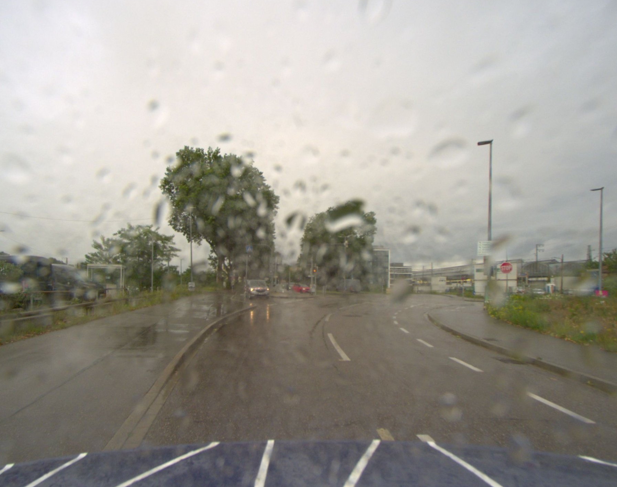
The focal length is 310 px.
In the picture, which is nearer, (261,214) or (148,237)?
(148,237)

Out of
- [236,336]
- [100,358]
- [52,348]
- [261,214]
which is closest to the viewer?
[100,358]

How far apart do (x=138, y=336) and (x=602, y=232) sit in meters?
31.4

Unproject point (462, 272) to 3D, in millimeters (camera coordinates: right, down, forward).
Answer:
(30984, 6320, 68323)

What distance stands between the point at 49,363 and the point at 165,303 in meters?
13.3

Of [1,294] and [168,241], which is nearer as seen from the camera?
[1,294]

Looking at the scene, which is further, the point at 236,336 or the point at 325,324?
the point at 325,324

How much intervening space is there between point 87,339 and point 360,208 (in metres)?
75.7

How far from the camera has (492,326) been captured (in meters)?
12.5

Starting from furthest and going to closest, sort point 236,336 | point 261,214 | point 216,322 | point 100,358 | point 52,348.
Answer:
1. point 261,214
2. point 216,322
3. point 236,336
4. point 52,348
5. point 100,358

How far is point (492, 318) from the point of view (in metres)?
12.3

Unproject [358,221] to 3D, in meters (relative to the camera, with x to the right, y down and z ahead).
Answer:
(11.00, -4.85, 76.44)

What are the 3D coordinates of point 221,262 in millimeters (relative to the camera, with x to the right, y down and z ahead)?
(-15482, 3267, 53472)

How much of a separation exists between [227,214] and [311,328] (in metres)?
38.0

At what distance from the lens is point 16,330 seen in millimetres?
6479

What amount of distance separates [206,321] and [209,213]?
35.5 meters

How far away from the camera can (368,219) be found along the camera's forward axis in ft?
251

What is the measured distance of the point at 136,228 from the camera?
2635 cm

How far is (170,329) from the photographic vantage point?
8.95 metres

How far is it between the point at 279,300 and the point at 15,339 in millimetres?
20146

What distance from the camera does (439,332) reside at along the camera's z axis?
1070 centimetres

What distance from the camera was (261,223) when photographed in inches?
1960

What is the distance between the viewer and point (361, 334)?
9483mm
